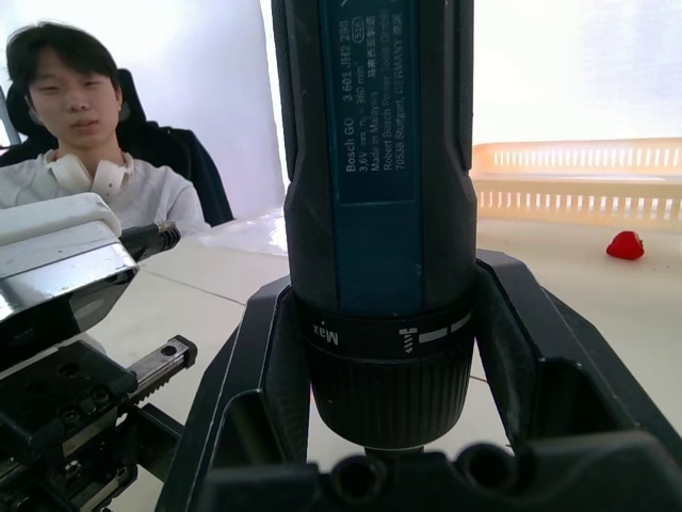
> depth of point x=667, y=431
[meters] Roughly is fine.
Roughly 0.05 meters from the viewpoint.
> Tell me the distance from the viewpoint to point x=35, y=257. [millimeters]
Around 105 millimeters.
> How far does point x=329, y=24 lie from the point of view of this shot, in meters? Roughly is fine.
It's 0.06 meters away.
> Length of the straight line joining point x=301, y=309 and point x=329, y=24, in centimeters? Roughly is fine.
5 centimeters or so.
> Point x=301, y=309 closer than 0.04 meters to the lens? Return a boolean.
False
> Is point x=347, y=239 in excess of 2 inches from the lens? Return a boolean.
True
